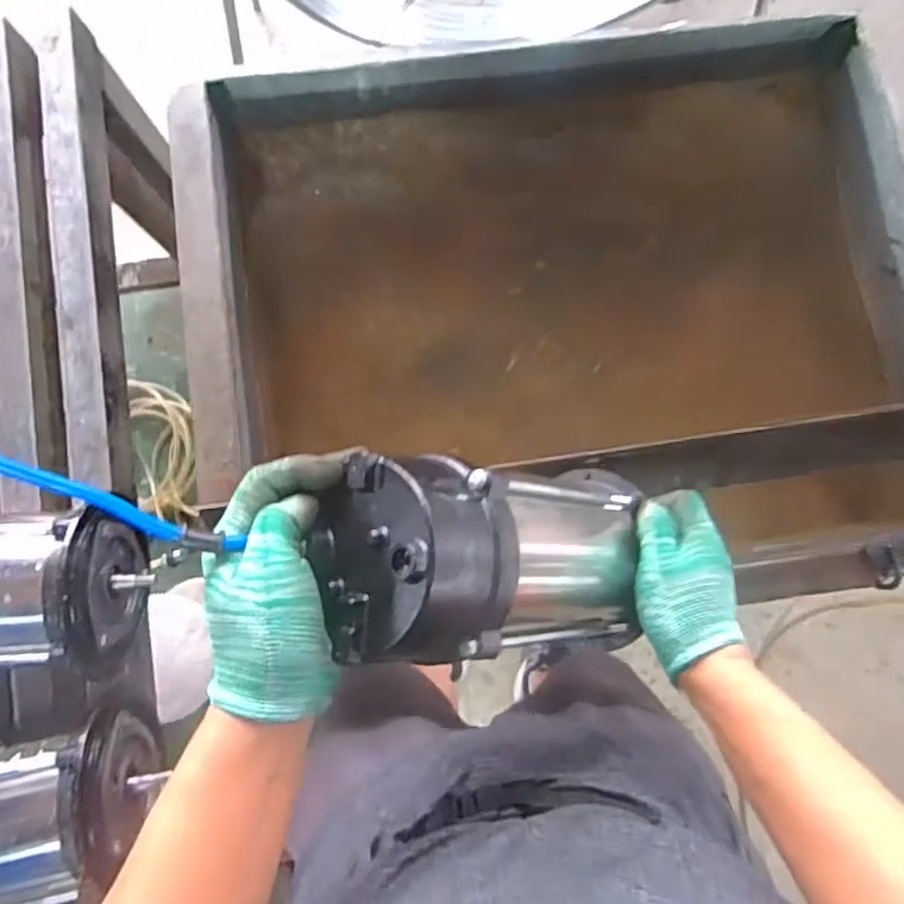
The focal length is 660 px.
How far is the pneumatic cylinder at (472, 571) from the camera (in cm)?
44.8
